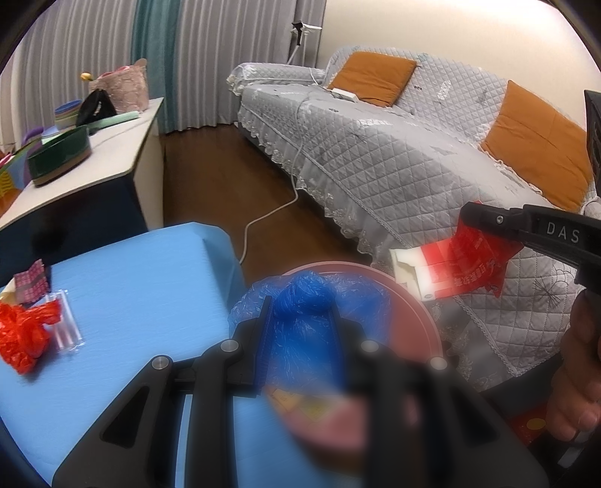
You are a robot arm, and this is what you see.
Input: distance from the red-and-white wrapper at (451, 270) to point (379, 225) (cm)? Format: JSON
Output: {"result_cm": 43.4}
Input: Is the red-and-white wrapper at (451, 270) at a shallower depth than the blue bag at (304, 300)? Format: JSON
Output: {"result": false}
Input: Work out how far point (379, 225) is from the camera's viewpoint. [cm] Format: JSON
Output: {"result_cm": 58.7}
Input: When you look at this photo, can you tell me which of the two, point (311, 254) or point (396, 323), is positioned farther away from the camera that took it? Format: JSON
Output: {"result": "point (311, 254)"}
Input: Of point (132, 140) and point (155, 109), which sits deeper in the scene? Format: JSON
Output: {"result": "point (155, 109)"}
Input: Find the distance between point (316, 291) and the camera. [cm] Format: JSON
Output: {"result_cm": 10.9}
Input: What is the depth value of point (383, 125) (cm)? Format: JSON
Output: {"result_cm": 53.2}
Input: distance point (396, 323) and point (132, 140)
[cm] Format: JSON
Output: {"result_cm": 55.2}
